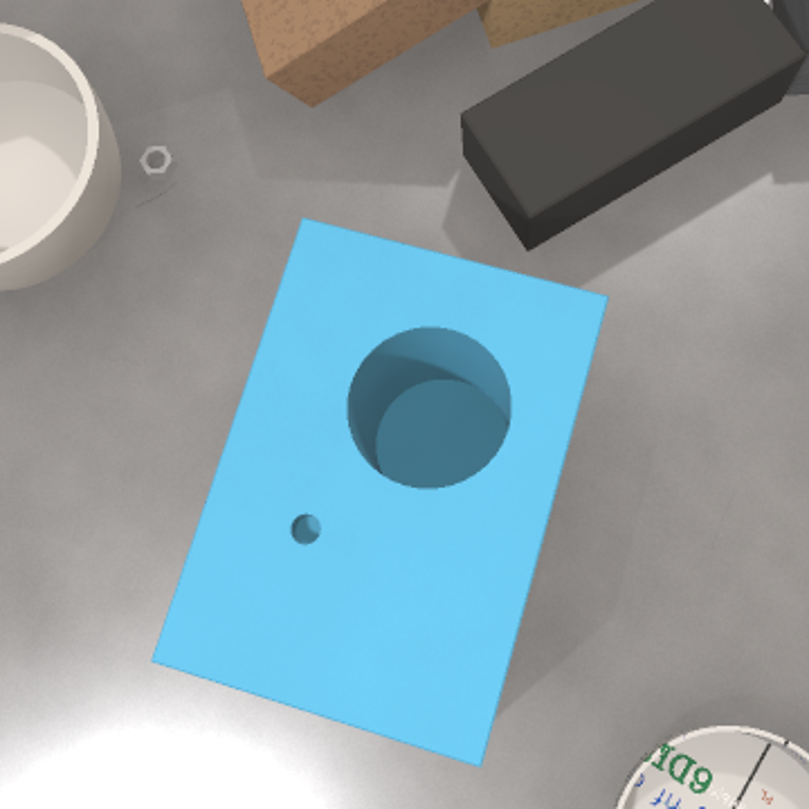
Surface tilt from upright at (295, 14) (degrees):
67°
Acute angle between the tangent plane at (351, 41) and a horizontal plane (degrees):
90°
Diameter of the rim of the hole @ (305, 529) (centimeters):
0.7 cm
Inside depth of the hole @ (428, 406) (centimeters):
5.4 cm
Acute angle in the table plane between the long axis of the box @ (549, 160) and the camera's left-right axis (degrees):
30°
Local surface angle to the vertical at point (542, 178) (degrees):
90°
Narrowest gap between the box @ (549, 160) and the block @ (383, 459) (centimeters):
3.2 cm
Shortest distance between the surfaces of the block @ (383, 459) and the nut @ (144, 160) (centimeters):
7.6 cm
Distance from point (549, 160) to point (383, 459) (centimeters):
10.0 cm
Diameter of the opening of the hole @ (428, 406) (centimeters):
3.9 cm
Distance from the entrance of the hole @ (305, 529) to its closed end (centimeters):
0.6 cm
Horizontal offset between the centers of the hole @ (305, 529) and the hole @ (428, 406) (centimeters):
4.0 cm
